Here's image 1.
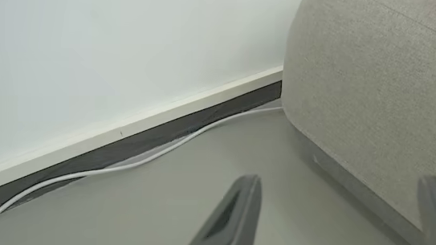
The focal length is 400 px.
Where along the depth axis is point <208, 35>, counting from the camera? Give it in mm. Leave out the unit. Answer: 606
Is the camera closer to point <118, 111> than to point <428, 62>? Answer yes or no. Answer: no
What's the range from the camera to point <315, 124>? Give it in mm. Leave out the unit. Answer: 496
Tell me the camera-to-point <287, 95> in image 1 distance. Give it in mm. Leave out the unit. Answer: 538
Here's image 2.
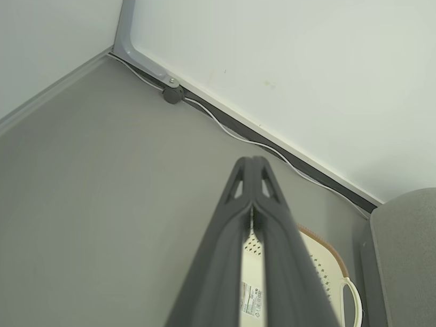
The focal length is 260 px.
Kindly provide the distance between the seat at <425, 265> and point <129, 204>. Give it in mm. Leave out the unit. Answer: 596
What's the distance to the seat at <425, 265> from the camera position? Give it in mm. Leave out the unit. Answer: 481
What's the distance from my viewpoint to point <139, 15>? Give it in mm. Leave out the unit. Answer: 623
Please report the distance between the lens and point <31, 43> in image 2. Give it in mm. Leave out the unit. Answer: 406
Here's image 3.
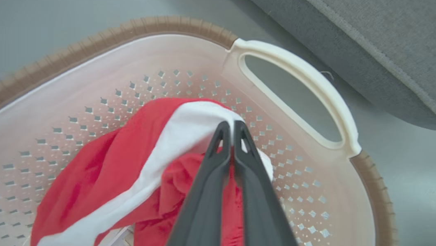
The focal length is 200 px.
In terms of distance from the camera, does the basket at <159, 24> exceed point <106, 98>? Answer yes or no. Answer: no
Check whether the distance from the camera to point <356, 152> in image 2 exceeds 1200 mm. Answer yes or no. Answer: no
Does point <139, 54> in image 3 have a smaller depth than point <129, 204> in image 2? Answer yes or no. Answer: yes
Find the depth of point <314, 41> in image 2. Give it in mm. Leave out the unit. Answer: 557
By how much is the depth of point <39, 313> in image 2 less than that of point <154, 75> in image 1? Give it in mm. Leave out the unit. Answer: 219
